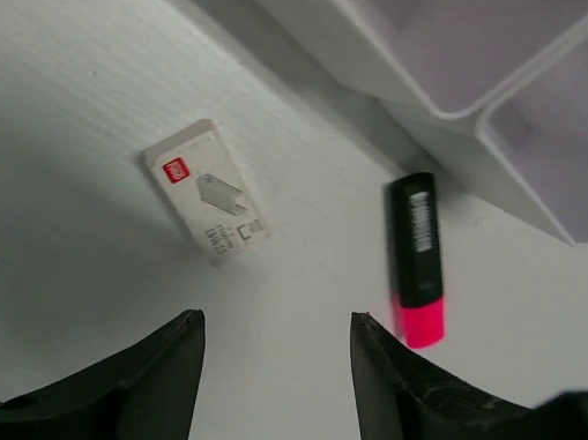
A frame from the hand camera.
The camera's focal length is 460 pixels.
### I'm wondering whether the pink highlighter @ (x=417, y=253) is less wide than 57 mm. Format: JSON
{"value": true}

### How long is the small white staple box @ (x=191, y=164) in reality, in mm? Format: JSON
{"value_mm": 55}

### gripper aperture needed for the small white staple box @ (x=191, y=164), in mm? Format: JSON
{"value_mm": 28}

### How far is the small white staple box @ (x=191, y=164) to the pink highlighter @ (x=417, y=253), in mm? Format: JSON
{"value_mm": 127}

### How far does the pink highlighter @ (x=417, y=253) lie from the point of view of this shot, in mm? Format: JSON
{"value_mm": 238}

